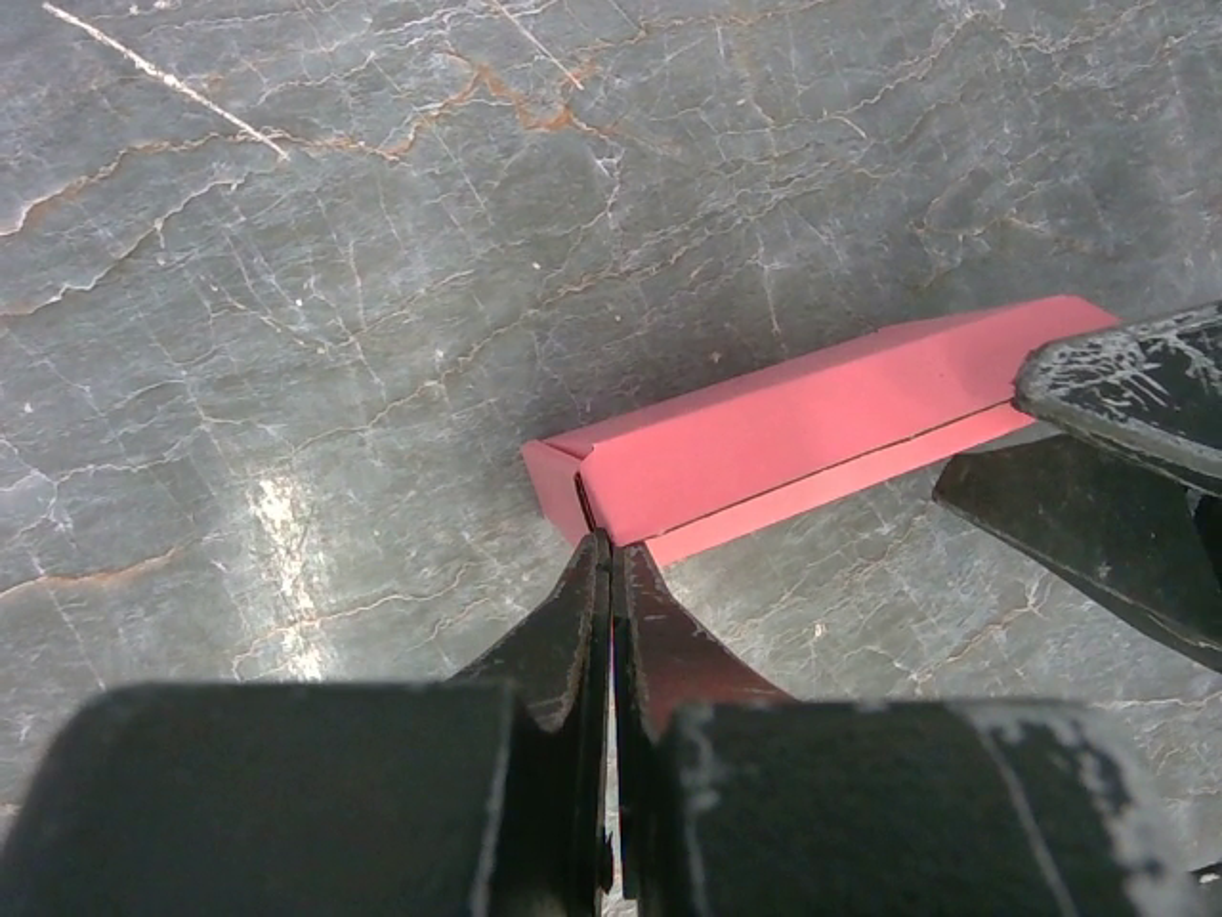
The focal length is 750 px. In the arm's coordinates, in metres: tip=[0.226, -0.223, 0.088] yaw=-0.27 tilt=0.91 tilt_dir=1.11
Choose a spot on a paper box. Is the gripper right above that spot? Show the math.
Paper box: at (690, 472)
Spot straight below the gripper: (553, 530)
Offset right in the picture ~ 0.015 m
Offset up in the picture ~ 0.017 m
Picture right, in the arm's axes = (cos(yaw), sin(yaw)) = (cos(-0.27), sin(-0.27)) = (0.964, -0.267)
Picture up, in the arm's axes = (-sin(yaw), cos(yaw)) = (0.267, 0.964)
Move = offset right * picture right + offset up * picture up = 0.015 * (0.964, -0.267) + 0.017 * (0.267, 0.964) = (0.019, 0.012) m
Target = tip + move = (0.226, -0.223) + (0.019, 0.012) = (0.245, -0.211) m
Length of the move = sqrt(0.019**2 + 0.012**2) = 0.022 m
Lined up (within 0.02 m)? 0.022 >= 0.02, so no
